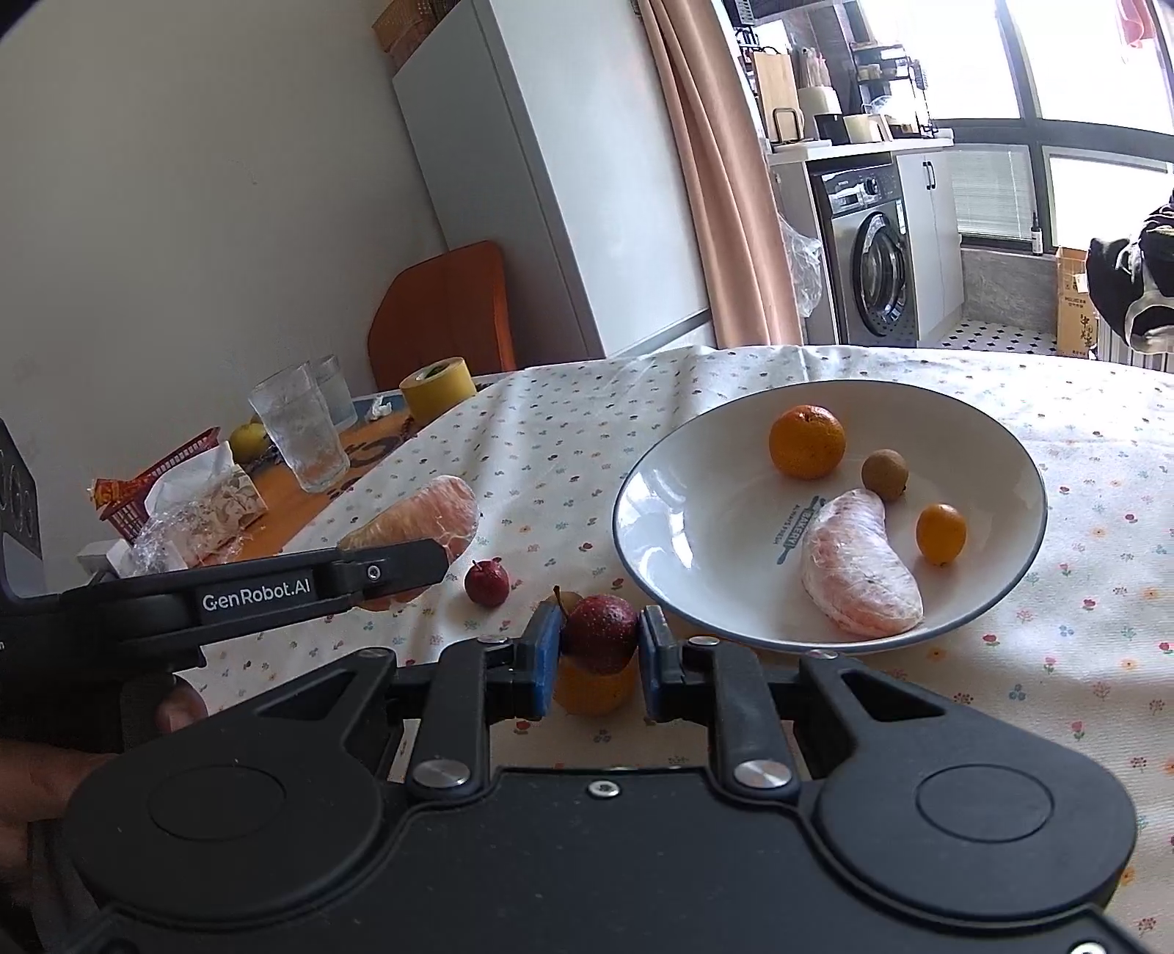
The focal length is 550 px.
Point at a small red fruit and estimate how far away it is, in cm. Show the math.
Position in the image: (486, 581)
Edges: (481, 560), (492, 608)
Size in pixels = sqrt((492 - 481)**2 + (608 - 560)**2) = 49 px
Physical size ~ 2.6 cm
Depth = focal length * physical size / size in pixels = 550 * 2.6 / 49 = 29.2 cm
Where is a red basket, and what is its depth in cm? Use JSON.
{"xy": [132, 514], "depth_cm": 52.2}
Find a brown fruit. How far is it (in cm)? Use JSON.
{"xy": [886, 472], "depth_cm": 24.3}
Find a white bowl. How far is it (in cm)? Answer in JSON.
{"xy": [706, 525], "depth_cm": 27.6}
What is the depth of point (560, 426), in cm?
45.7
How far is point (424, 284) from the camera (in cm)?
119.5
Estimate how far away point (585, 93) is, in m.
0.86
